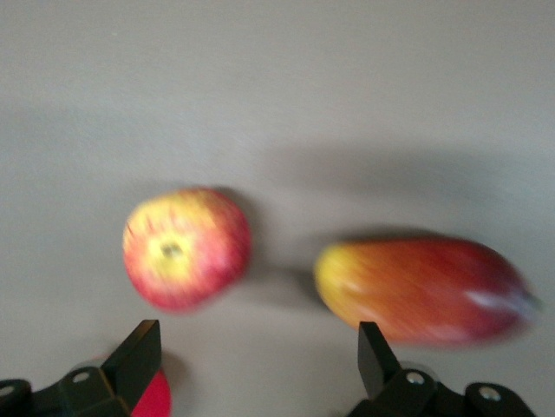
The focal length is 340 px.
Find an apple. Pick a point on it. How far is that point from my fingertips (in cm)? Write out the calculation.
Where the fingertips would meet: pixel (259, 339), depth ~ 16.4 cm
Apple: pixel (186, 236), depth ~ 17.6 cm
Ahead = object depth - fingertip depth = 17.6 - 16.4 = 1.2 cm
Right of the fingertips ~ -3.9 cm
Down from the fingertips ~ -4.9 cm
Straight-line distance = sqrt(ahead**2 + right**2 + down**2) = sqrt(1.2**2 + (-3.9)**2 + (-4.9)**2) = 6.4 cm
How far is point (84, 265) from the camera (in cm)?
25.6
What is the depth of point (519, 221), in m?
0.218
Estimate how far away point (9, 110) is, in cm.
24.1
